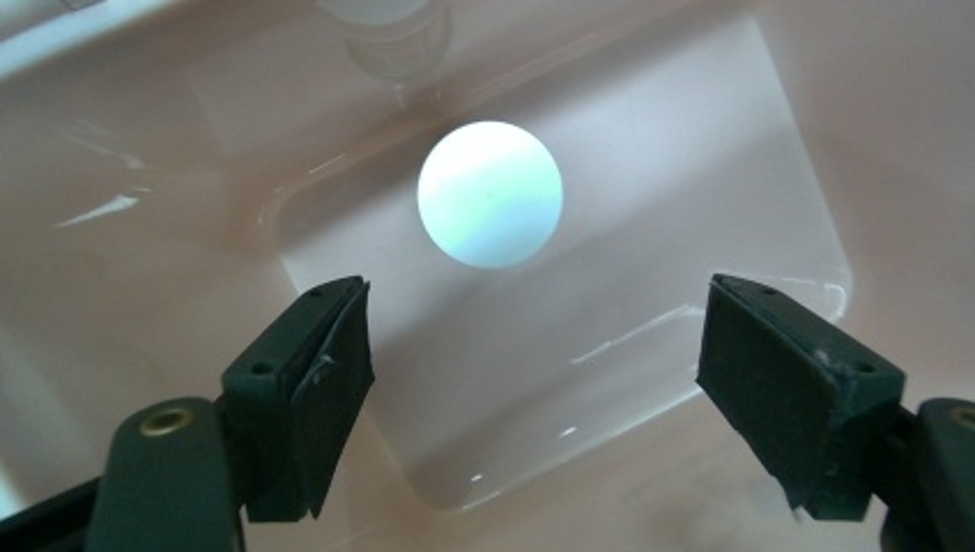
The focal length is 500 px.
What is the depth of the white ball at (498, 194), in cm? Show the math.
Physical span ≈ 3.9 cm
Edge pixels: (417, 194), (562, 194)
Span in the image = 562 - 417 = 145 px
Distance from the camera = focal length · physical span / span in the image = 500 · 3.9 / 145 = 13.4 cm
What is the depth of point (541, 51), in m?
0.183
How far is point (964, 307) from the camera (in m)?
0.163
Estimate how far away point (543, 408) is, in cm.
20.3
